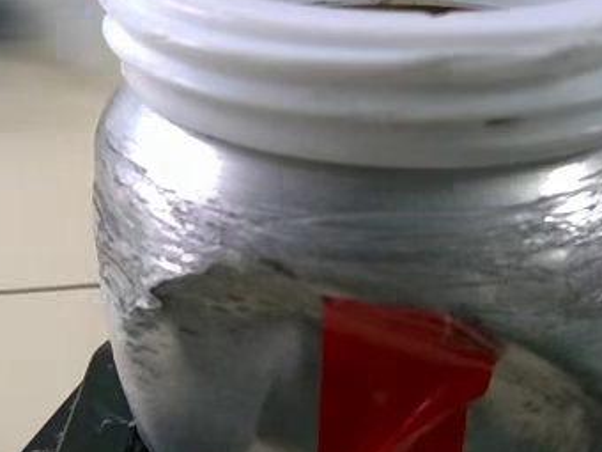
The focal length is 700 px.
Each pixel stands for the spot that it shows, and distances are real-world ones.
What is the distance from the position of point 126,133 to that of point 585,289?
39 millimetres

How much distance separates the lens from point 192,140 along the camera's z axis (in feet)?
0.180

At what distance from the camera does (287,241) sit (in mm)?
53

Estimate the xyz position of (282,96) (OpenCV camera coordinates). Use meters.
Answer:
(-0.001, -0.009, 0.051)

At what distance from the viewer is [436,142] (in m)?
0.051

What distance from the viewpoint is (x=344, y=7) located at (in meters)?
0.071

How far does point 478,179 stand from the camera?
5.2cm

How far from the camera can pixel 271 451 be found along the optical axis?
0.055 meters

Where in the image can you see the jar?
(399,366)

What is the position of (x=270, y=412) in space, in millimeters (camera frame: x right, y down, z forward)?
(-2, 15, 54)

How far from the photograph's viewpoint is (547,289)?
54 mm

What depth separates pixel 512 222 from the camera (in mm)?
53

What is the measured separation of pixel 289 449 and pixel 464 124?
0.092ft

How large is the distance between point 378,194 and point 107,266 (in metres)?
0.024
